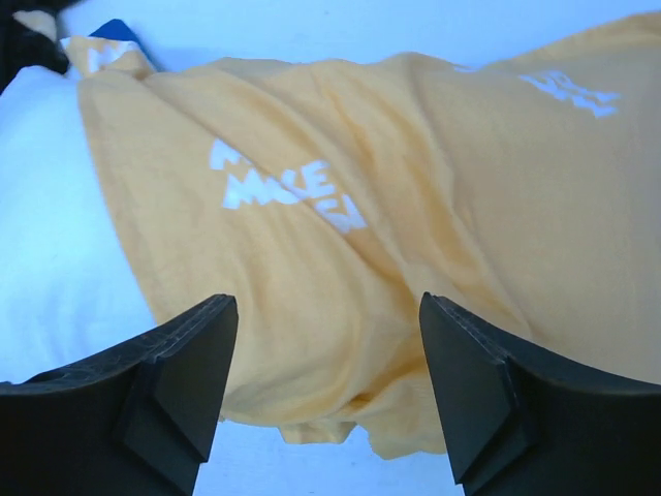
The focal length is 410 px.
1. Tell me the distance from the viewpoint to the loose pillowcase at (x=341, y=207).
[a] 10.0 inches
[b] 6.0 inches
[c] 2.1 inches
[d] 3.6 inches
a
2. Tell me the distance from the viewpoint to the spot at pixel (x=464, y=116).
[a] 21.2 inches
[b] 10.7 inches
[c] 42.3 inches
b
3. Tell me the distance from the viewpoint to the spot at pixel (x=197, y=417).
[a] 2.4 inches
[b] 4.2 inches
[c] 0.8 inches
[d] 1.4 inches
b
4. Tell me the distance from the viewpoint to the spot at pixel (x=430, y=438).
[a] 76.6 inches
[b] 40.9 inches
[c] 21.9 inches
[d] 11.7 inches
d
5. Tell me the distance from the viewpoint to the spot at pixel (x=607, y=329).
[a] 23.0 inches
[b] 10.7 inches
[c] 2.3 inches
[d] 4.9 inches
b
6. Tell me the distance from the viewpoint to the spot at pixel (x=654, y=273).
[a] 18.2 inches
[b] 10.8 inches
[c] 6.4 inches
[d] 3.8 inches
b
